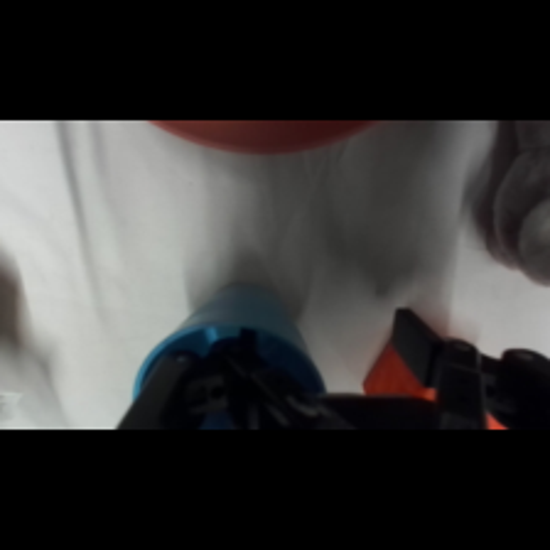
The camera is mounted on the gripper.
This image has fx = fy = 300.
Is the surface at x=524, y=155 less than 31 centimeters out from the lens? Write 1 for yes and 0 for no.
1
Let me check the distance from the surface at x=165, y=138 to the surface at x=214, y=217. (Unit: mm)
Roughly 50 millimeters in a straight line.
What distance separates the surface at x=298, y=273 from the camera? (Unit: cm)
I'd say 18.6 centimeters.
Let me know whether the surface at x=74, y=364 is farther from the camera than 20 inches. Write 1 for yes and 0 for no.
0
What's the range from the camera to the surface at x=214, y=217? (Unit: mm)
Maybe 178 millimeters.
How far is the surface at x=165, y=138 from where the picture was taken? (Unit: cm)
Roughly 16.7 centimeters.
